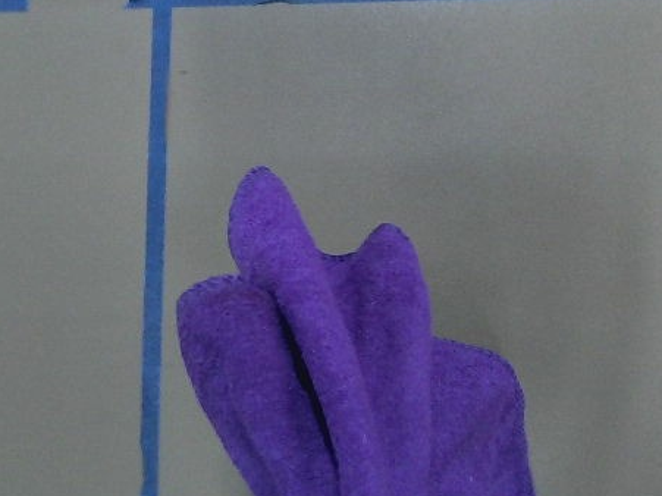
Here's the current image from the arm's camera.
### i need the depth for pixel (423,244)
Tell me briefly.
Close to 32.6 centimeters.

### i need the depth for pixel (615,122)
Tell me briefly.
Close to 32.1 centimeters.

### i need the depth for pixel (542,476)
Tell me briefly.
Close to 31.9 centimeters.

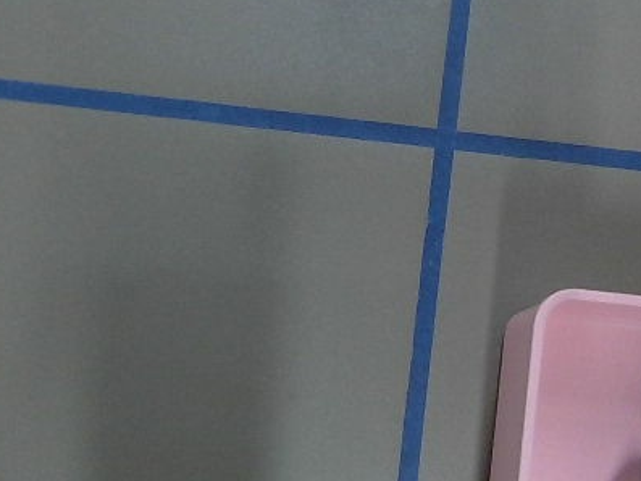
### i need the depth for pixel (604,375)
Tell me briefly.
Close to 36.5 centimeters.

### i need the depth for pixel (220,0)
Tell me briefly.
Close to 39.5 centimeters.

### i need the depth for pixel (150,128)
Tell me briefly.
Close to 39.2 centimeters.

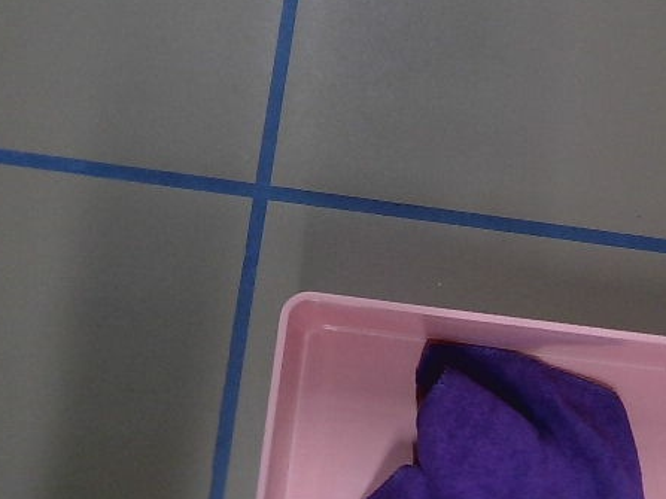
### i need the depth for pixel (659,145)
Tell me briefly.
Close to 47.7 centimeters.

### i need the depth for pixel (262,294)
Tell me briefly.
Close to 45.8 centimeters.

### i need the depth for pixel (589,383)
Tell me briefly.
Close to 43.9 centimeters.

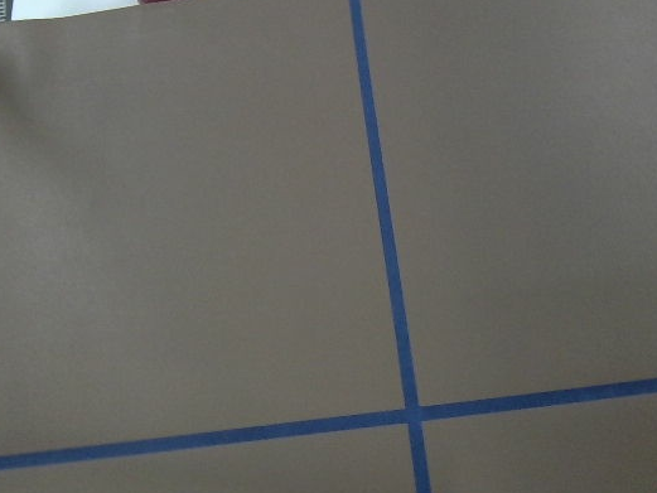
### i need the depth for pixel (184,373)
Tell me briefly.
Close to 42.3 centimeters.

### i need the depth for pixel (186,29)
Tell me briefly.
Close to 48.7 centimeters.

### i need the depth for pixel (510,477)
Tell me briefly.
Close to 39.1 centimeters.

